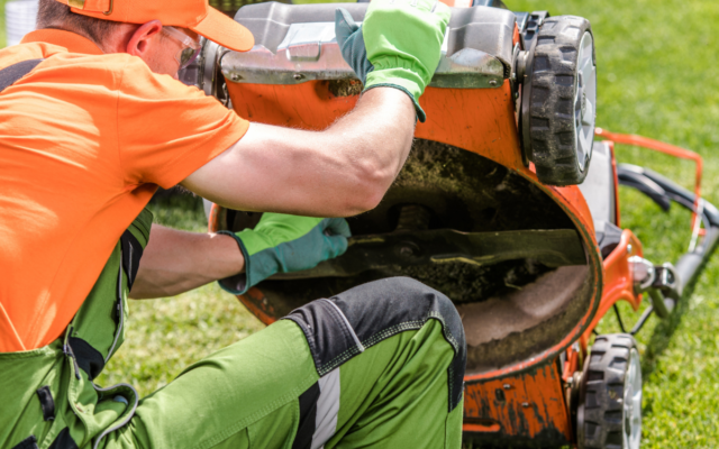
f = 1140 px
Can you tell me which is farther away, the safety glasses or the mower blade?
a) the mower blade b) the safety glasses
a)

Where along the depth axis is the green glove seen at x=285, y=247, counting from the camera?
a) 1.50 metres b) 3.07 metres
a)

